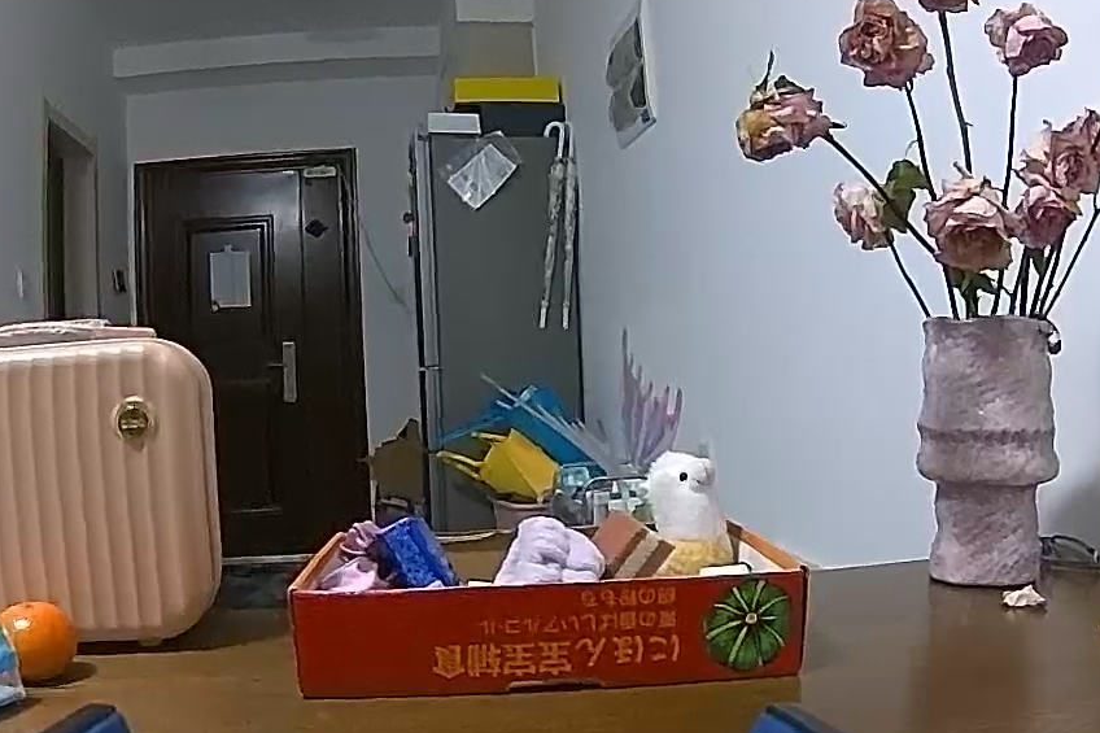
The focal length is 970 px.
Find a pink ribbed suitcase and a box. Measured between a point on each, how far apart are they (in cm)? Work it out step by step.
Pink ribbed suitcase: pixel (56, 448), depth ≈ 69.2 cm
Box: pixel (445, 641), depth ≈ 59.5 cm
Difference in the image plane ≈ 31.7 cm
Depth difference = 69.2 - 59.5 = 9.7 cm
Total distance = √(difference in the image plane² + depth difference²) = √(31.7² + 9.7²) = 33.2 cm
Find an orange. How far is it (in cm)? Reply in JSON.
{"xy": [42, 629], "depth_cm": 63.5}
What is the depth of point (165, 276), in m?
4.939
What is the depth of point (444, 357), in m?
3.314
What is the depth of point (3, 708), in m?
0.579
